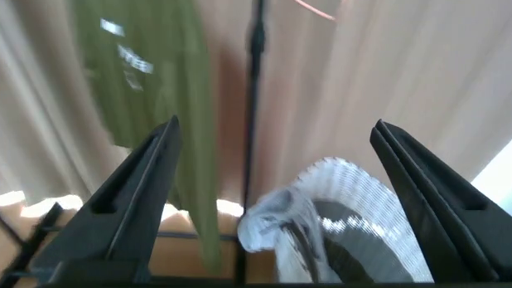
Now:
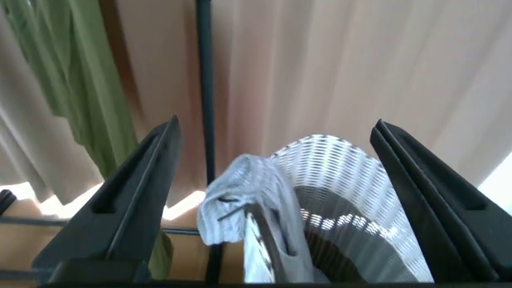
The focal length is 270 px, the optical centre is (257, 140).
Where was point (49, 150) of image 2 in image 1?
[101, 172]
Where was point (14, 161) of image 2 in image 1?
[71, 181]
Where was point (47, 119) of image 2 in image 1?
[104, 148]
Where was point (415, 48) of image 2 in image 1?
[407, 88]
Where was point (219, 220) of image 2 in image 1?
[260, 232]
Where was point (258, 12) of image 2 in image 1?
[283, 66]
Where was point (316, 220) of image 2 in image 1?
[329, 226]
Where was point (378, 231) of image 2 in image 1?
[379, 236]
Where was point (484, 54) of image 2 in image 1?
[461, 93]
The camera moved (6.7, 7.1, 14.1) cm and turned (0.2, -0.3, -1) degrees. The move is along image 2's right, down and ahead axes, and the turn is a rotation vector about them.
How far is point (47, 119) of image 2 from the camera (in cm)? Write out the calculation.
Same point in image 1: (104, 148)
Lens distortion: small
With the camera's turn undone = (104, 148) rotated by (-0.2, 0.3, 1) degrees = (106, 146)
Shift in x = 106 − 47 = 59 px
Pixels from centre = 106 − 257 = -151 px
Depth = (focal length × move right − pixels from centre × move ahead) ÷ shift = (270 × 6.7 − (-151) × 14.1) ÷ 59 = (1809 − (-2129.1)) ÷ 59 = 3938.1 ÷ 59 = 66.7 cm
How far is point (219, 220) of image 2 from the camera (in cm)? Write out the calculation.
Same point in image 1: (260, 232)
Lens distortion: small
With the camera's turn undone = (260, 232) rotated by (-0.2, 0.3, 1) degrees = (260, 233)
Shift in x = 260 − 219 = 41 px
Pixels from centre = 260 − 257 = 3 px
Depth = (focal length × move right − pixels from centre × move ahead) ÷ shift = (270 × 6.7 − 3 × 14.1) ÷ 41 = (1809 − 42.3) ÷ 41 = 1766.7 ÷ 41 = 43.1 cm
